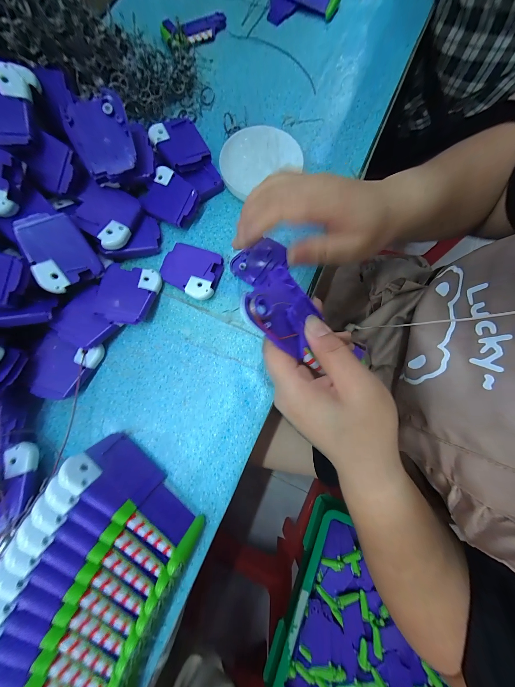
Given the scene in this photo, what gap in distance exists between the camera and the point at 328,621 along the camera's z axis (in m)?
0.389

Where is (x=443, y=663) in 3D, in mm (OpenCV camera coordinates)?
(138, 236, 161)

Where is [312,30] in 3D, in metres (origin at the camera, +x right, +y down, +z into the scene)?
(0.076, -0.432, 0.300)

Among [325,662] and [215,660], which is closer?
[325,662]

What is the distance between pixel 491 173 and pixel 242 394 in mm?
328

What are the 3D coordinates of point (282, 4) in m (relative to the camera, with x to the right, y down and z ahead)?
(0.034, -0.473, 0.303)

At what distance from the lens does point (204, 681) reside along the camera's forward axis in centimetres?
36.6

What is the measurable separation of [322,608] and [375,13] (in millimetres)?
959

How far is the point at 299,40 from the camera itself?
301mm

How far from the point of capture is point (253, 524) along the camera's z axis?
33.93 inches

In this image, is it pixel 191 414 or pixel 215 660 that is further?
pixel 215 660

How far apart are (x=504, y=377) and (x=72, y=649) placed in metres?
0.363

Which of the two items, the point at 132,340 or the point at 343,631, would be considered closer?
the point at 132,340

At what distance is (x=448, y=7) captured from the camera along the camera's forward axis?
1.018 ft

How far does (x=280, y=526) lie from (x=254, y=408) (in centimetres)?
93.1

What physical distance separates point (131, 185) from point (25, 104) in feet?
0.295

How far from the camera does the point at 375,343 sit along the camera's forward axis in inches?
11.88

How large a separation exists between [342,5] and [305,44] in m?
0.079

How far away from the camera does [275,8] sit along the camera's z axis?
0.996 feet

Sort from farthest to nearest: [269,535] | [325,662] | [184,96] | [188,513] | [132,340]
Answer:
1. [269,535]
2. [325,662]
3. [184,96]
4. [132,340]
5. [188,513]

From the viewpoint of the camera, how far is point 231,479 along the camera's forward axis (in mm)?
207

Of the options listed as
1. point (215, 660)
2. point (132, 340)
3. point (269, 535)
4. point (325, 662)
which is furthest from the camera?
point (269, 535)

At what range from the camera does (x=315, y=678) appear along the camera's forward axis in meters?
0.367
